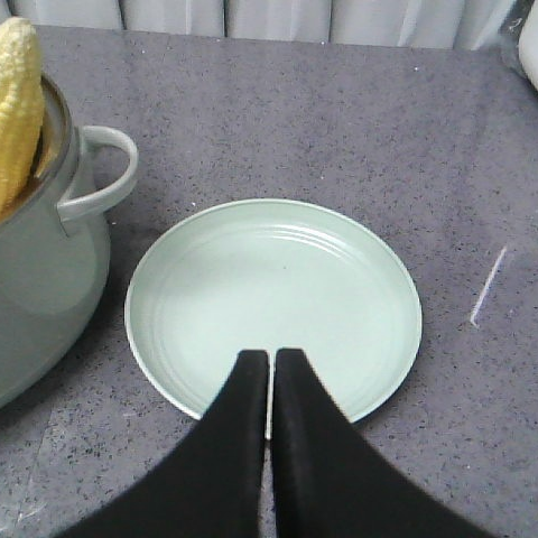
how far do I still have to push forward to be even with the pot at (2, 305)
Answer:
0.148 m.
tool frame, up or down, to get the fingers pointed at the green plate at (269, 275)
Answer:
Down.
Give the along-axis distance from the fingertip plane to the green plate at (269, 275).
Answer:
0.276 m.
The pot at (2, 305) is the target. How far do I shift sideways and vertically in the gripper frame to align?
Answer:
Left: 0.132 m, down: 0.053 m.
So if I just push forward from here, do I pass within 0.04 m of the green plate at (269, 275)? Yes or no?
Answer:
No.
